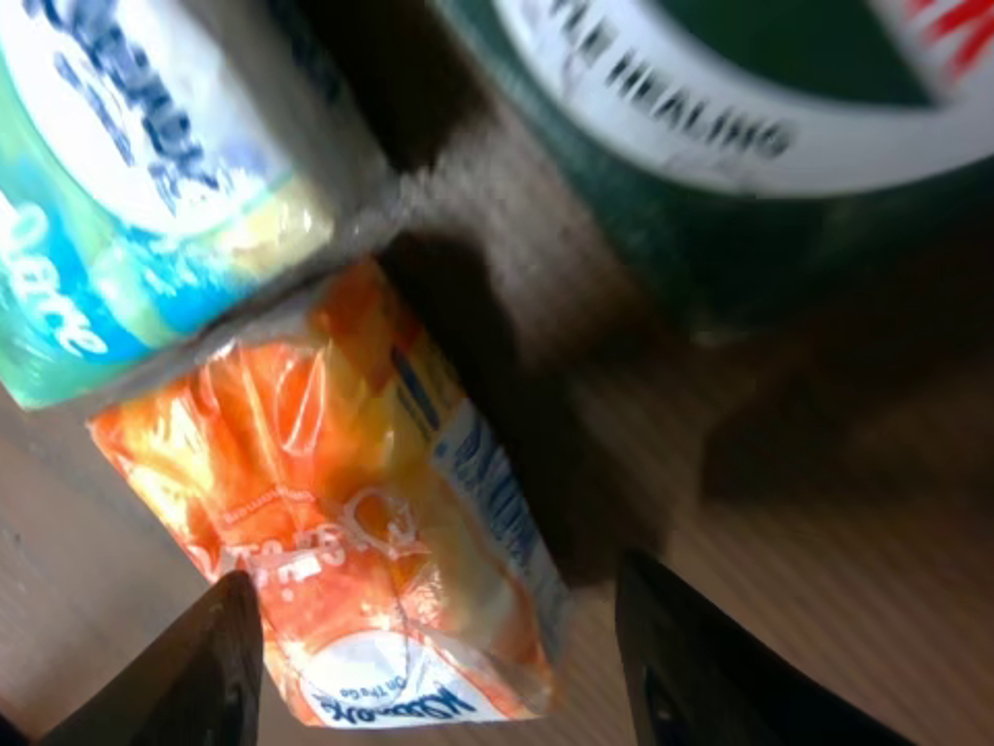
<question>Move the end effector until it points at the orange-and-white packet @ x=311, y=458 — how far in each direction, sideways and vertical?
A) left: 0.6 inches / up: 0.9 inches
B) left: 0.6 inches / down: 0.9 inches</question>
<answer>A</answer>
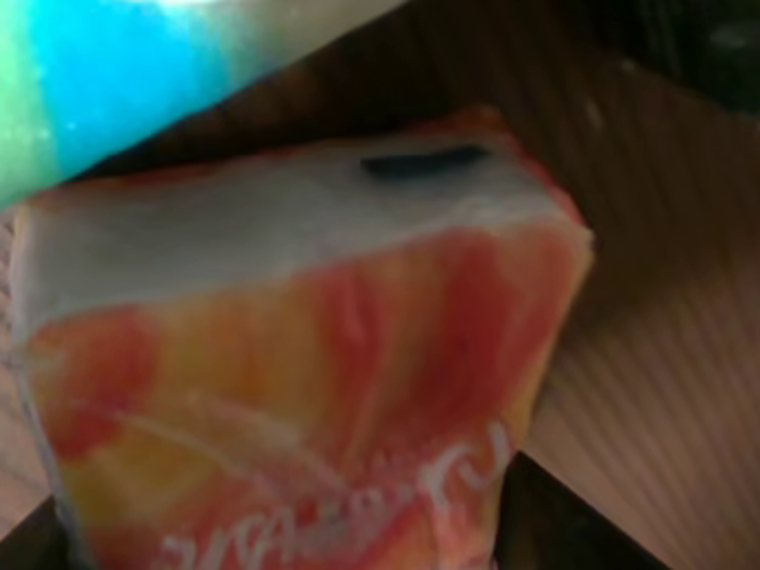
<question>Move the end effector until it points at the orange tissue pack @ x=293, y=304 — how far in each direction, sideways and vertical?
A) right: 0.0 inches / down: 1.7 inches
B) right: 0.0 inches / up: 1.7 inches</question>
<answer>B</answer>
